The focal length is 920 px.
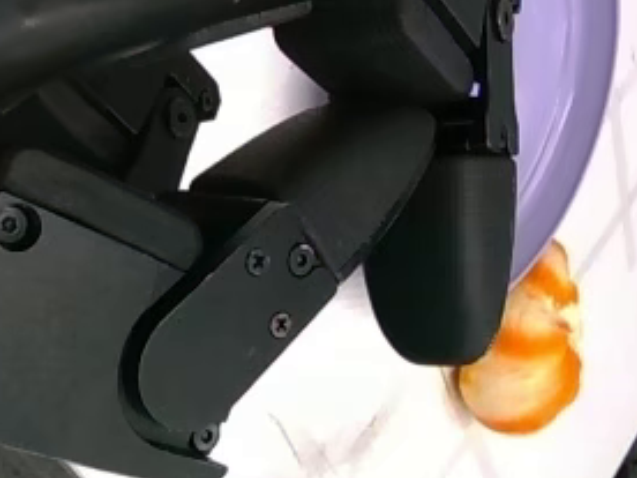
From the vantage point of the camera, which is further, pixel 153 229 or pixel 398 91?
pixel 398 91

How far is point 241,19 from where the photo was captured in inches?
3.27

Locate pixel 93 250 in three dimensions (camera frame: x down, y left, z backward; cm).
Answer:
(0.1, 2.2, -9.1)

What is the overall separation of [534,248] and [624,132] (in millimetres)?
148

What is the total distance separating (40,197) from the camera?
88 mm

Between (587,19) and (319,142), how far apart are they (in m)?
0.354

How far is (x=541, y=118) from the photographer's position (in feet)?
1.470

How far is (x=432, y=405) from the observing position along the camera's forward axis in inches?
18.87

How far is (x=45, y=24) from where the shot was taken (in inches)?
2.54

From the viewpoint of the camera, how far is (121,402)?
95mm

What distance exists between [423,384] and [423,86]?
1.144ft

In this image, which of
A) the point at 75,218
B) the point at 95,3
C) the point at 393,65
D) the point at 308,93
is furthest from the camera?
the point at 308,93

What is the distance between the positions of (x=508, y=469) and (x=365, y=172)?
1.639 feet

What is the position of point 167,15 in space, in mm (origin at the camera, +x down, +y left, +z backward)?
(-18, 12, -72)

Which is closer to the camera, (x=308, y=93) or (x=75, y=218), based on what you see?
(x=75, y=218)

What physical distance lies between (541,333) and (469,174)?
13.42 inches

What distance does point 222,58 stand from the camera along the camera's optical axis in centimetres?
29.7

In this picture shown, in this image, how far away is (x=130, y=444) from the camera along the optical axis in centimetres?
9.7

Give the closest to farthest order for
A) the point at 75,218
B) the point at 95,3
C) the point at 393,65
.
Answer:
the point at 95,3
the point at 75,218
the point at 393,65

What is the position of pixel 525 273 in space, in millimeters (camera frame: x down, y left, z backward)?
(17, -104, -453)

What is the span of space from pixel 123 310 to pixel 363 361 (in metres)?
0.331

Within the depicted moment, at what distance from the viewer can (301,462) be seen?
407 millimetres

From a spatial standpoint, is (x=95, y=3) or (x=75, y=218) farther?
(x=75, y=218)
